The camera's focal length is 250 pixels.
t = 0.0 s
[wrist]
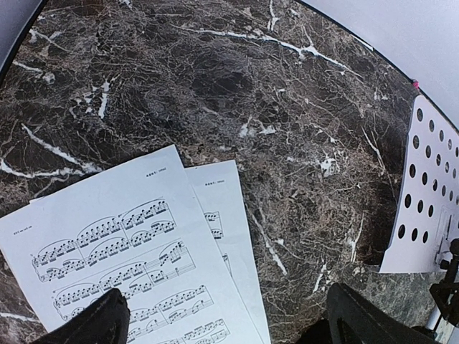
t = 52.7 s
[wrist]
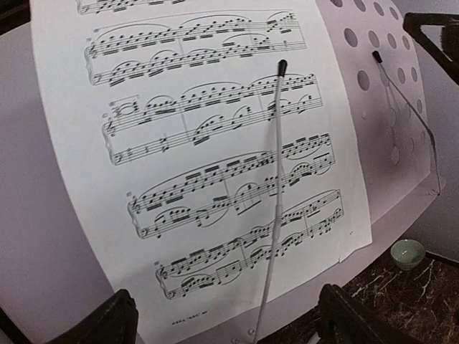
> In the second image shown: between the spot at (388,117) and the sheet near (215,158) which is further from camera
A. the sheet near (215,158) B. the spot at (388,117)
B
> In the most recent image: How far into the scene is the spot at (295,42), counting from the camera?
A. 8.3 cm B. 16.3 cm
B
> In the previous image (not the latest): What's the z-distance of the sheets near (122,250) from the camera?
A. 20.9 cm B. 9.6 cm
A
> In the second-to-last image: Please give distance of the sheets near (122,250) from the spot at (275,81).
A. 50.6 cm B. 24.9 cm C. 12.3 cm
B
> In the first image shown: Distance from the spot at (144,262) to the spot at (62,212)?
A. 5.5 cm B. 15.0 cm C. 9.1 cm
C
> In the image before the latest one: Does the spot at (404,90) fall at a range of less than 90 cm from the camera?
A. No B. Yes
B
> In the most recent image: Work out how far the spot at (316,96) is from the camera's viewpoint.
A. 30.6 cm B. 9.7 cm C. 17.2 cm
C
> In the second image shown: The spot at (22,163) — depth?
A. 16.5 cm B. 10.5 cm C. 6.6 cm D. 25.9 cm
B
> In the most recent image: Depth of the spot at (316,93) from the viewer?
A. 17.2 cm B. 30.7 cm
A
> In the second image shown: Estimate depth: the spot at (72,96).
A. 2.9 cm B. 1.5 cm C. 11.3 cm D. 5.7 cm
C
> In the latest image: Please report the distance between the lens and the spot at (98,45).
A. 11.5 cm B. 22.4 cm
A
